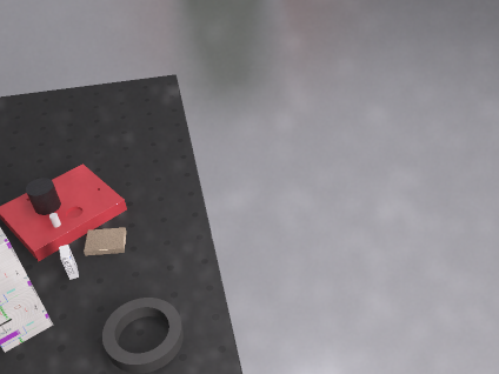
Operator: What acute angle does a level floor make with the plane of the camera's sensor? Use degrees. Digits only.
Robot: 48
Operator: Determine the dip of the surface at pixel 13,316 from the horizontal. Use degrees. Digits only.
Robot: 90
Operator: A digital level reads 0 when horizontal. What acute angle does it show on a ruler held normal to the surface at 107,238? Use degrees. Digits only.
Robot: 90
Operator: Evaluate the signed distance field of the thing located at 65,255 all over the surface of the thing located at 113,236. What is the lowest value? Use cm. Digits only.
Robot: 2.2
